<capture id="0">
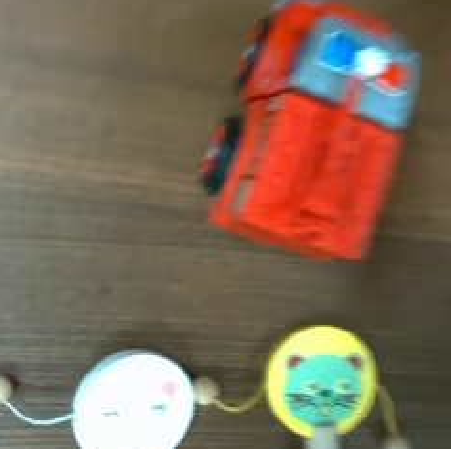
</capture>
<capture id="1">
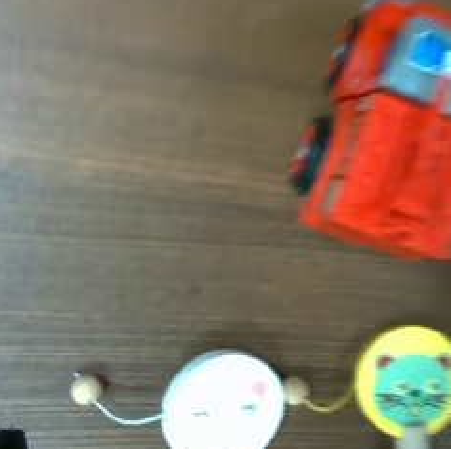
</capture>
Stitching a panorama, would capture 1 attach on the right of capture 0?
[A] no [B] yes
A
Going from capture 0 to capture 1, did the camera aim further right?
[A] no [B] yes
A
